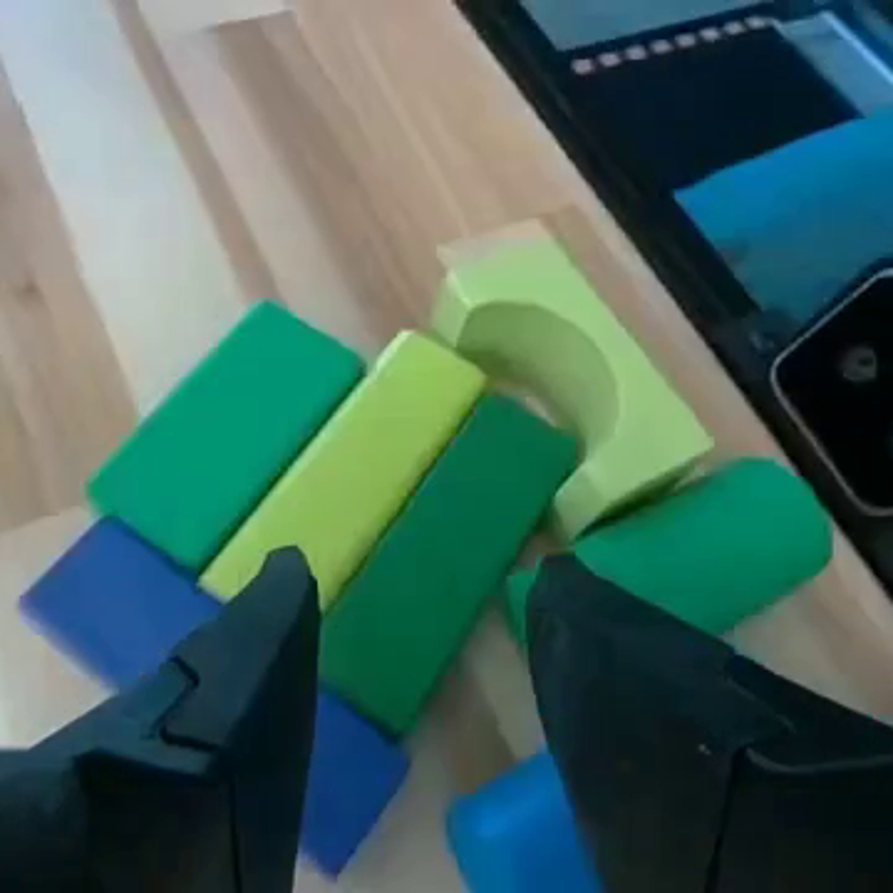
**Along the tool's pointing axis, how far past the tip is the green cylinder located at 698,546?
Options: 0.8 inches | 1.7 inches**
1.7 inches

**Need to know: does aligning with the green cylinder located at 698,546 require a leftward move of the jaws?
Options: Yes | No**
No

**By how much, and which way, is the lime arch located at 586,373 off to the side of the gripper?
Options: 1.6 inches left | 1.6 inches right**
1.6 inches right

**Estimate how much forward motion is left before the fingertips draw even with the lime arch located at 586,373.
Options: 1.6 inches | 2.8 inches**
2.8 inches

